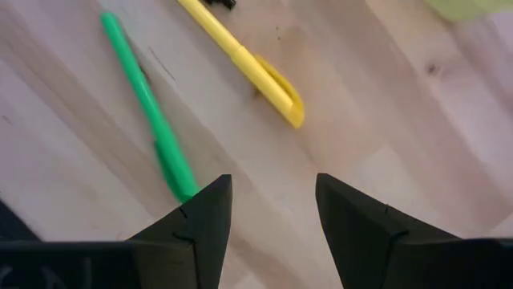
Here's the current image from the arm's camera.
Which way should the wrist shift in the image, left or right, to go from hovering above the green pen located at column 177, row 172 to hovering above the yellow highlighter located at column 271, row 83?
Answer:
Right
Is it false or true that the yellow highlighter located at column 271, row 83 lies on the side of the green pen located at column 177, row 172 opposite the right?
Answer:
False
